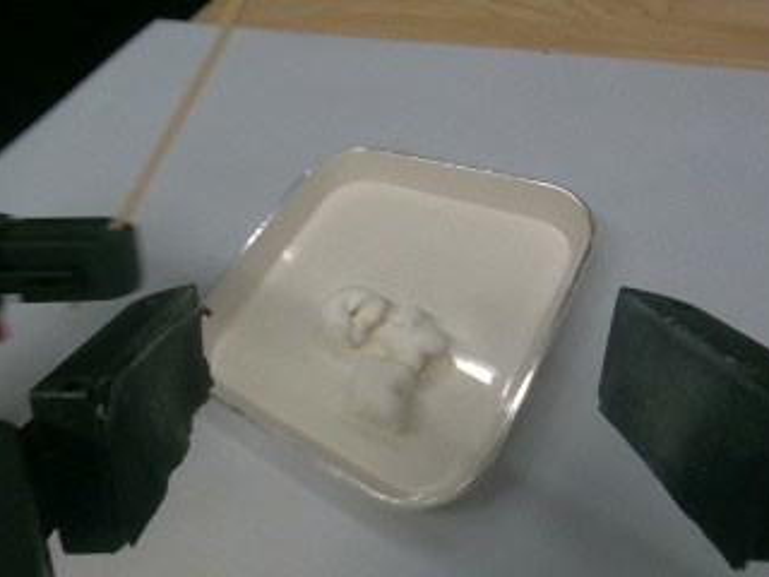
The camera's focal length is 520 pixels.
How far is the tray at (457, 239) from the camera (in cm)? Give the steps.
Real span ≈ 14.9 cm
Edge pixels: (312, 454), (456, 166)
Span in the image = √((456 − 312)² + (454 − 166)²) = 322 px
Distance = focal length × real span / span in the image = 520 × 14.9 / 322 = 24.1 cm
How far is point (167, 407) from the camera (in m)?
0.08
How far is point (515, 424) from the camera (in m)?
0.19
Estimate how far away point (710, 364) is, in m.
0.07
